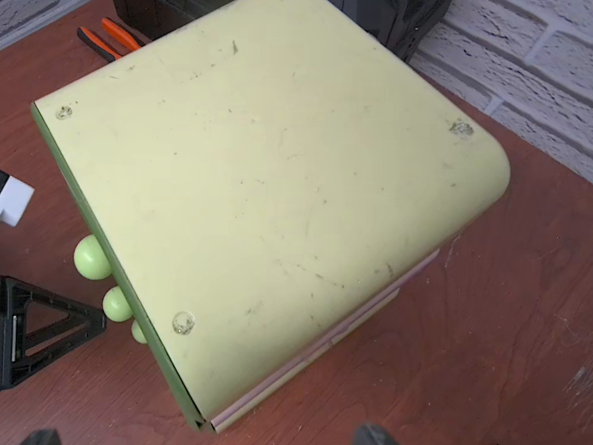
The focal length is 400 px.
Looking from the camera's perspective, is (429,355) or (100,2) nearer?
(429,355)

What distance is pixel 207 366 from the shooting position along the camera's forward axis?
0.16 metres

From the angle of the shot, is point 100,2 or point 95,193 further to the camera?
point 100,2

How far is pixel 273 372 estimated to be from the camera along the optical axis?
17.4 centimetres

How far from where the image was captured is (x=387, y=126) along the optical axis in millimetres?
228

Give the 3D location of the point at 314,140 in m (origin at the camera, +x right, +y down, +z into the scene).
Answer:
(0.007, -0.040, 0.218)

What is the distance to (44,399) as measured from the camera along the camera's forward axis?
32.5cm

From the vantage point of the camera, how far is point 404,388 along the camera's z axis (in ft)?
1.29

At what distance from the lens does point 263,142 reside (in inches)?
8.41

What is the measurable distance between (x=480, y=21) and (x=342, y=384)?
0.42 m

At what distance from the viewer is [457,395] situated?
400mm

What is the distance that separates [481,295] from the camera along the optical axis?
17.78 inches

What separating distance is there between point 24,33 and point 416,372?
737 millimetres

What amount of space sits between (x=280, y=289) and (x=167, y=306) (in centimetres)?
5.0

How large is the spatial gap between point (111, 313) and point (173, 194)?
0.234ft

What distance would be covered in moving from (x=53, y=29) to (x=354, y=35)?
0.53 metres

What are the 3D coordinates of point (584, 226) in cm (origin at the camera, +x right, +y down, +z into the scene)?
(30.3, 0.5, 51.4)

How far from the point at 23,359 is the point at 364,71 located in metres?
0.29

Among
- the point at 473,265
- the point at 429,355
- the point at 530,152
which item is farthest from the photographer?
the point at 530,152

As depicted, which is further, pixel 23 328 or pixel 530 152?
pixel 530 152

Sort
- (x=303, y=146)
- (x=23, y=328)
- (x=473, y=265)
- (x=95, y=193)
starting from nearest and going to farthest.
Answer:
(x=95, y=193) → (x=303, y=146) → (x=23, y=328) → (x=473, y=265)

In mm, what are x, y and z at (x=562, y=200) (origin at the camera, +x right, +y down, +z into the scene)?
(290, -23, 527)

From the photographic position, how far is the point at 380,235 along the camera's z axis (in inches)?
7.86
